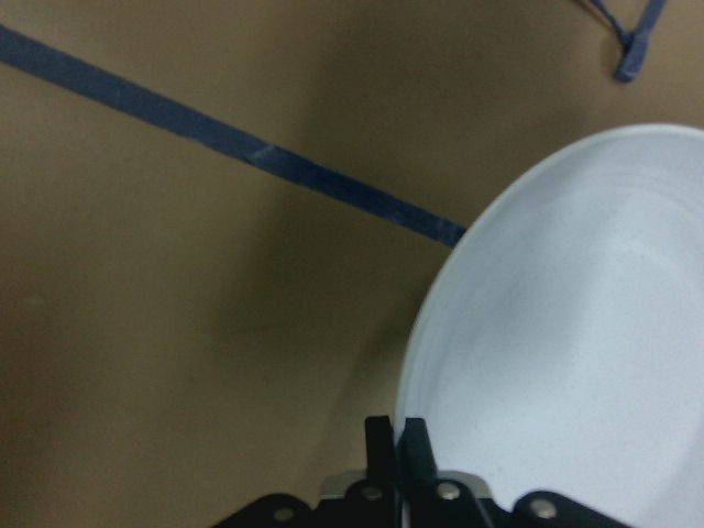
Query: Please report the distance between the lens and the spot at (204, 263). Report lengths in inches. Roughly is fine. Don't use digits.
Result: Seven inches
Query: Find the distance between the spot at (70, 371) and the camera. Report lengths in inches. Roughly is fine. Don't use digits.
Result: Seven inches
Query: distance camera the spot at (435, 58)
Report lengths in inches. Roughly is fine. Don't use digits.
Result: Seven inches
